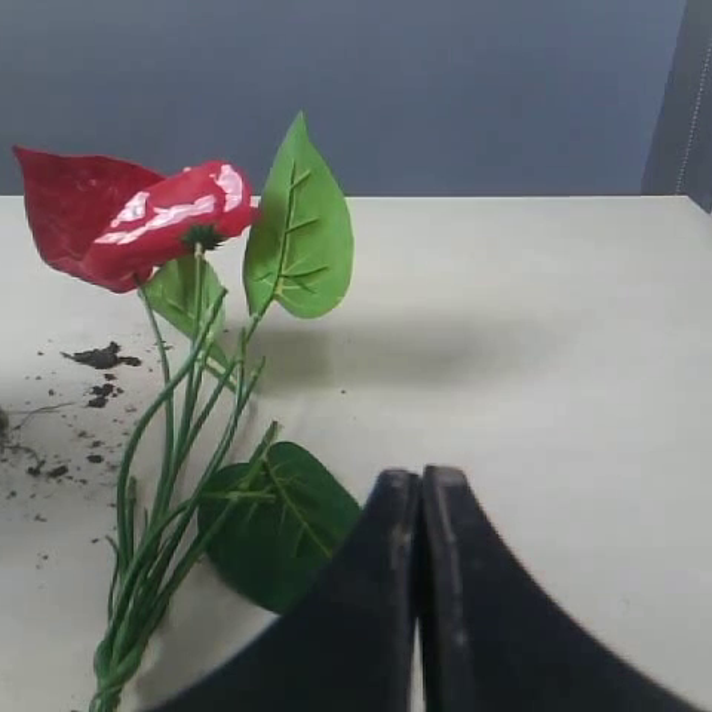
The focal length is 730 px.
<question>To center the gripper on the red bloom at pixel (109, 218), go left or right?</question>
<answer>left</answer>
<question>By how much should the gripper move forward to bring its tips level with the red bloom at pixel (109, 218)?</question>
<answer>34.5 cm</answer>
